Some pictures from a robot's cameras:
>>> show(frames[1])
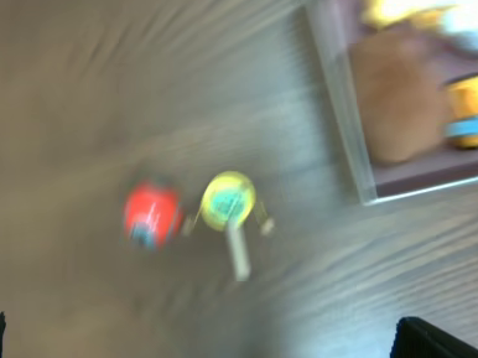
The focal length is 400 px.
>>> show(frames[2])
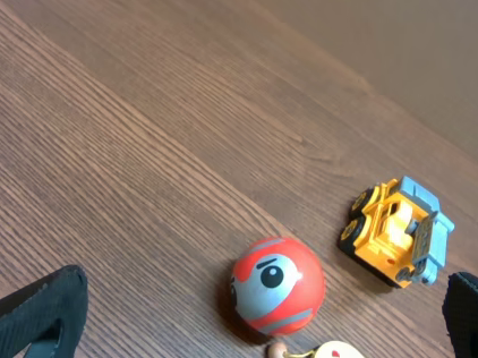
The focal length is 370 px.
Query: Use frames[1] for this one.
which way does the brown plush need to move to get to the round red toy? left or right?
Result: Left.
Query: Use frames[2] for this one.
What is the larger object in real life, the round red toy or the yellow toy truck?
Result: The yellow toy truck.
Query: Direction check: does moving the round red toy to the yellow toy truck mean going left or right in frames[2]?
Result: Right.
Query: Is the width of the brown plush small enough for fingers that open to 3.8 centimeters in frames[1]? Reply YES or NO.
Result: NO.
